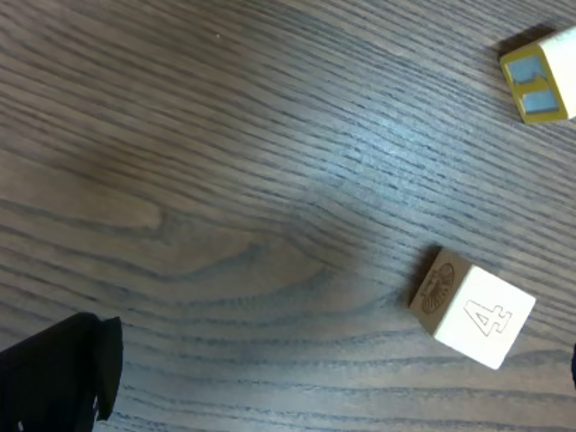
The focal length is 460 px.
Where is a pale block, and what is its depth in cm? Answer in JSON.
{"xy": [471, 307], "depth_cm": 16.2}
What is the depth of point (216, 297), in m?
0.179
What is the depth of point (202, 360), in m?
0.180
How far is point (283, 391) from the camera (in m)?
0.186
